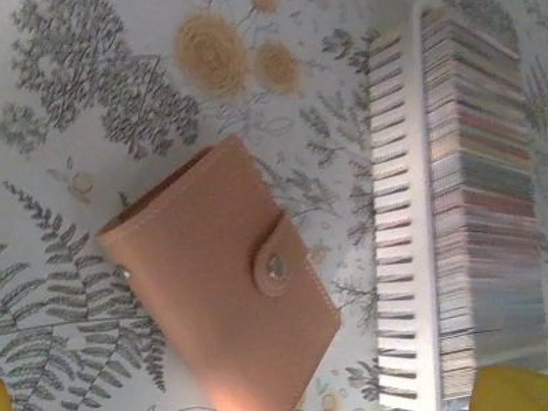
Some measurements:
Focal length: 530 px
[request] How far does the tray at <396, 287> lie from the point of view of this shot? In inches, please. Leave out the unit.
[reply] 11.3
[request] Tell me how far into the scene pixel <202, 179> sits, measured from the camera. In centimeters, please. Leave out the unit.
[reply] 20.2
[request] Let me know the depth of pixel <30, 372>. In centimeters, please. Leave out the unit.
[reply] 17.1
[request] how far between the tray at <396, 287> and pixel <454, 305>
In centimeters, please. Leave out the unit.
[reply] 3.4
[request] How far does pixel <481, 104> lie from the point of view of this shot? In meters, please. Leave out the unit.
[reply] 0.298
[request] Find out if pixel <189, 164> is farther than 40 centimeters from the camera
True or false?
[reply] False
